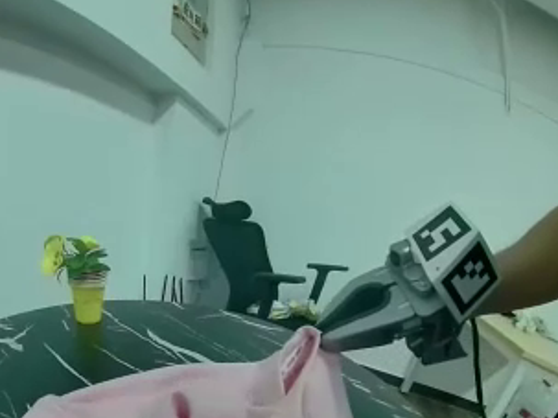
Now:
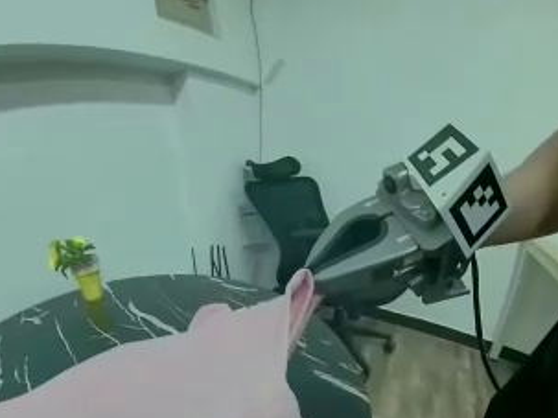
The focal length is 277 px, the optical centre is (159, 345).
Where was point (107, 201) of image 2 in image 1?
[75, 208]
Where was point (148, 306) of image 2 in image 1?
[170, 335]
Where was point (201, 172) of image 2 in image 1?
[166, 199]
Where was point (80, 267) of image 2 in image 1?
[86, 278]
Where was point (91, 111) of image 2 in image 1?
[81, 103]
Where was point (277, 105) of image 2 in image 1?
[239, 151]
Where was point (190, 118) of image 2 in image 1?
[168, 143]
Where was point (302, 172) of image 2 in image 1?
[252, 217]
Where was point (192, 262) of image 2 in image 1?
[143, 289]
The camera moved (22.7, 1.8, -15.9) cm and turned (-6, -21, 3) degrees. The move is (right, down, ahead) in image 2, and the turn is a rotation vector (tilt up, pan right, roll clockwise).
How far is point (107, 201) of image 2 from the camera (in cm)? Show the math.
Same point in image 1: (75, 208)
Lens distortion: too large to triangulate
Depth by eye ≈ 107.4 cm
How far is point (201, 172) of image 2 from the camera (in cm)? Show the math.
Same point in image 1: (166, 199)
Lens distortion: too large to triangulate
Depth by eye ≈ 128.2 cm
